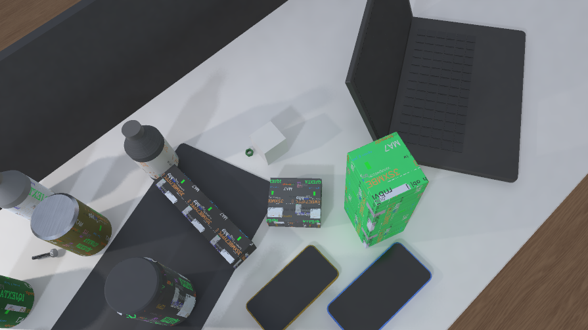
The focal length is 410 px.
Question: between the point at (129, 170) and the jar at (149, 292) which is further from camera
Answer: The point at (129, 170)

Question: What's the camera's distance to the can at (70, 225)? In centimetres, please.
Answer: About 60.2 centimetres

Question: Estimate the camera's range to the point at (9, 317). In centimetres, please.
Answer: About 62.2 centimetres

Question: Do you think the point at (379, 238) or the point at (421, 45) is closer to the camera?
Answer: The point at (379, 238)

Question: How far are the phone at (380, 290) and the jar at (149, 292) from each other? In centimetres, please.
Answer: About 32.9 centimetres

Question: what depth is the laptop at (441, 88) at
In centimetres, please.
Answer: About 75.8 centimetres

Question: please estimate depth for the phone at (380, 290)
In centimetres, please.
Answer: About 61.9 centimetres

